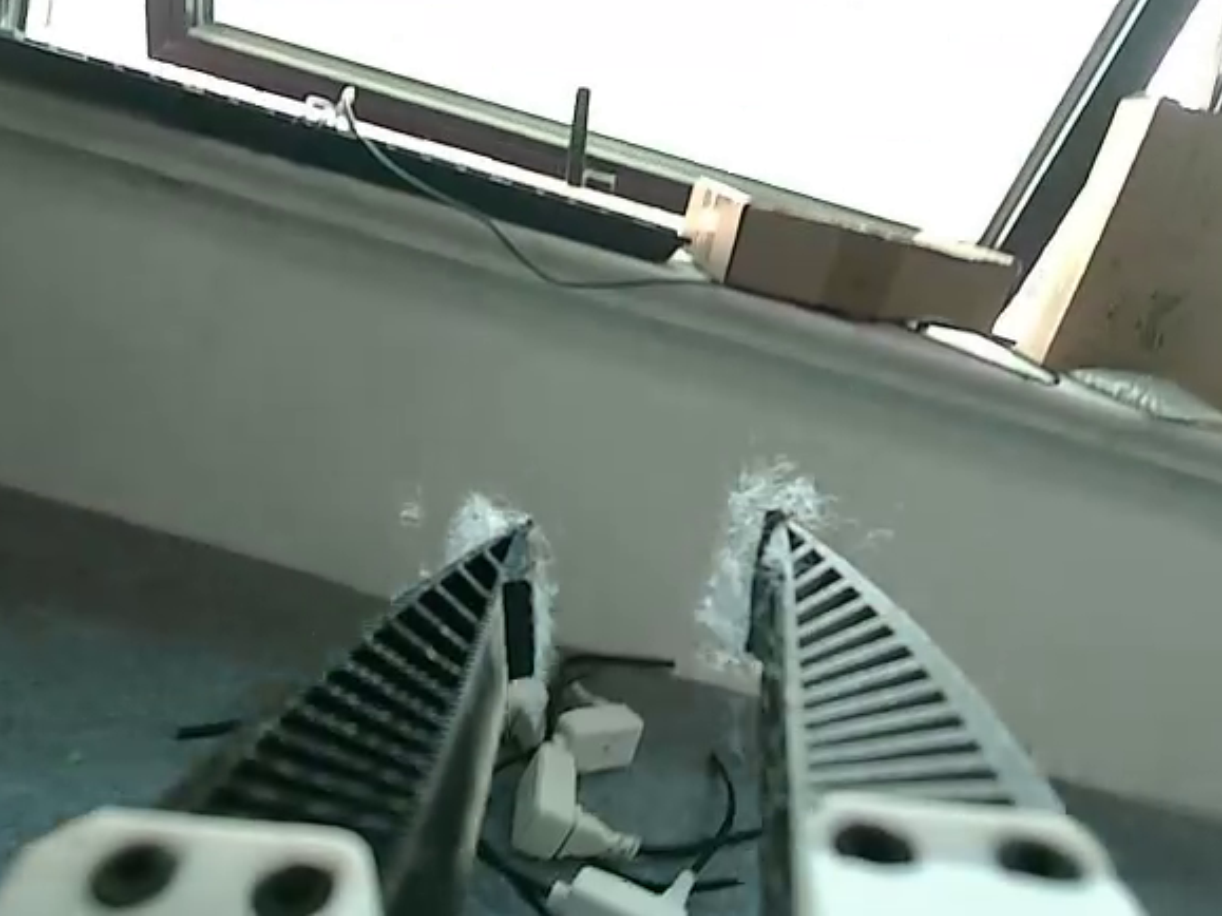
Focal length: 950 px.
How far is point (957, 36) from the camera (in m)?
0.751
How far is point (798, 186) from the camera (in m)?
0.811
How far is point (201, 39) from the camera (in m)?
0.791
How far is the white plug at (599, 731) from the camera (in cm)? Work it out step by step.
Real size: about 3.6 cm
Opposite edges: (595, 705), (606, 769)
Size in pixels = sqrt((606 - 595)^2 + (769 - 705)^2) = 65 px
Depth = focal length * real size / size in pixels = 950 * 3.6 / 65 = 52.6 cm
